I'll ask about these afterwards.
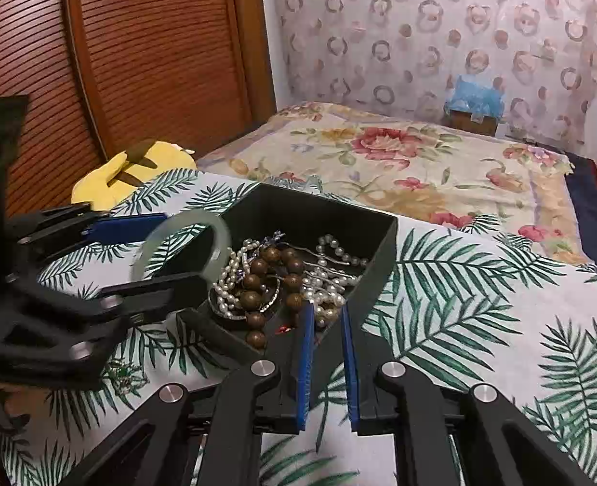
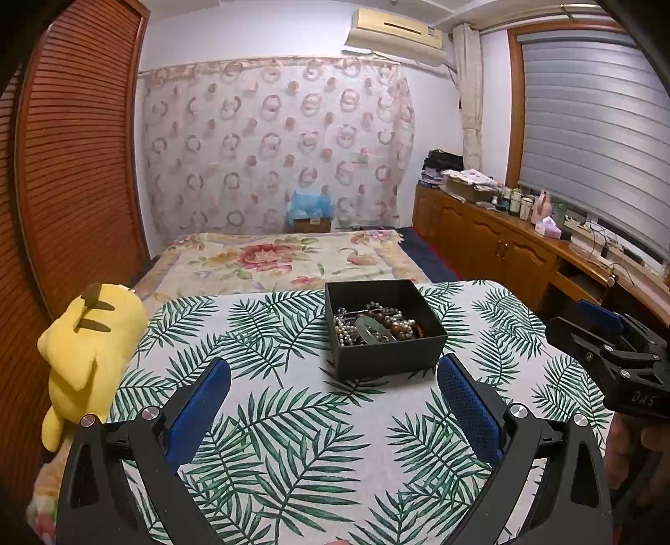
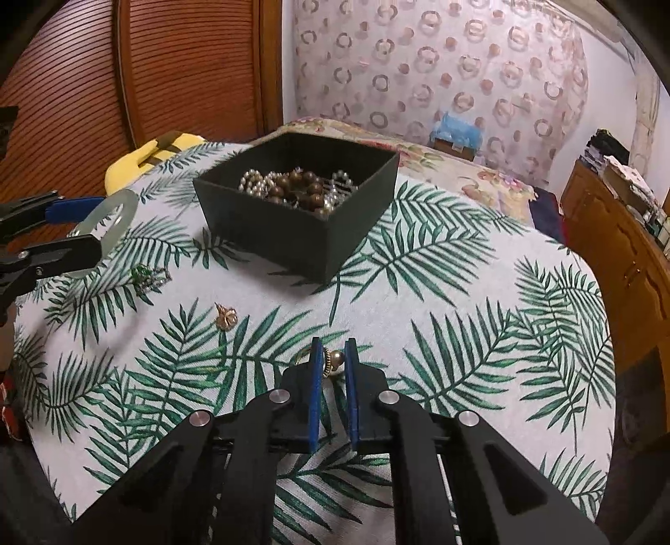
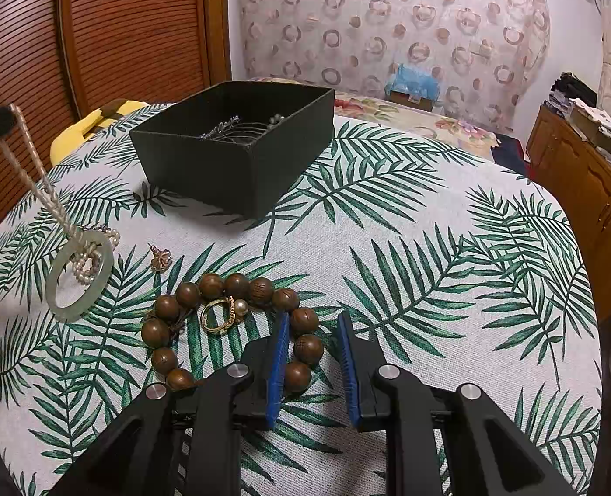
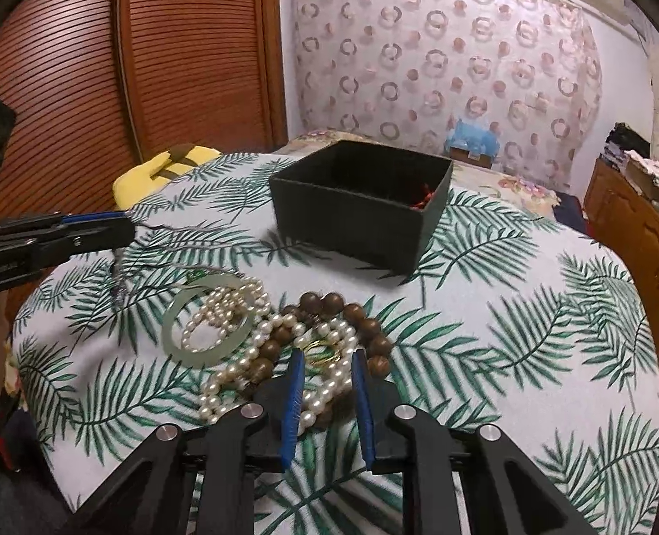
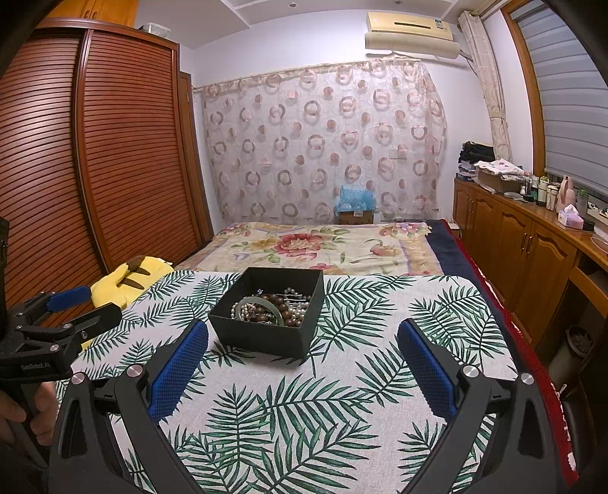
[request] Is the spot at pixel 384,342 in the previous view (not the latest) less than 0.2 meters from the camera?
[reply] yes
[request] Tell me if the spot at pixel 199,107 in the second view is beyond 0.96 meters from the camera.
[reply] yes
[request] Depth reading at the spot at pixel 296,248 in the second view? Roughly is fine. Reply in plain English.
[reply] It's roughly 1.32 meters from the lens.
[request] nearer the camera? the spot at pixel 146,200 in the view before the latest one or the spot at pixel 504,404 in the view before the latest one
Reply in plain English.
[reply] The spot at pixel 504,404 in the view before the latest one, I think.
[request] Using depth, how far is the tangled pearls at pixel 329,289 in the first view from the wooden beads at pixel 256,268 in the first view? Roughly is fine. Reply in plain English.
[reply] Around 0.06 meters, point to point.
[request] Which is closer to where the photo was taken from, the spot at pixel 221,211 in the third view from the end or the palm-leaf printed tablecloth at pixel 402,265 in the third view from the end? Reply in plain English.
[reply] Looks like the palm-leaf printed tablecloth at pixel 402,265 in the third view from the end.
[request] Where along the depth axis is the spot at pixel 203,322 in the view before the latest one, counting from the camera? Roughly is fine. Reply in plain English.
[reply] It's roughly 0.18 meters from the lens.
